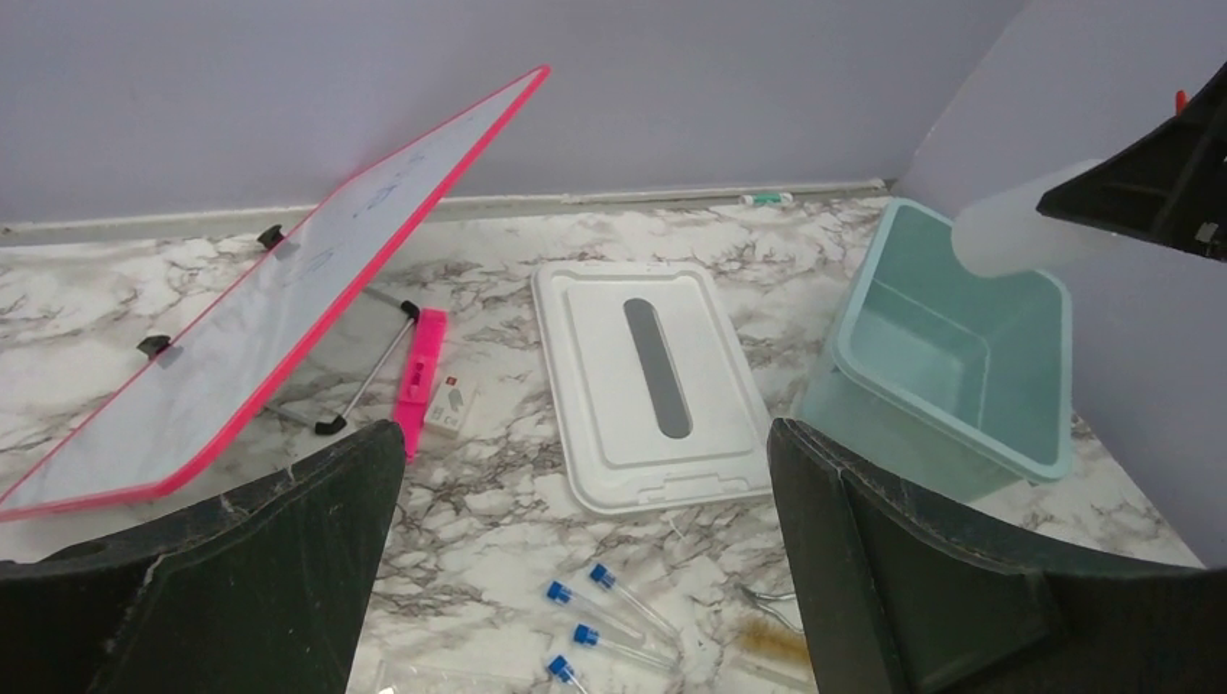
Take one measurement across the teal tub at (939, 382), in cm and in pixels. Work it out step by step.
Physical size ≈ 22.2 cm
Opposite edges: (841, 308), (1070, 415)
Apparent size = √((1070 - 841)² + (415 - 308)²) = 253 px
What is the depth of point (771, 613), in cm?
52.2
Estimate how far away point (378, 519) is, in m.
0.131
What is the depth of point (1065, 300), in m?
0.647
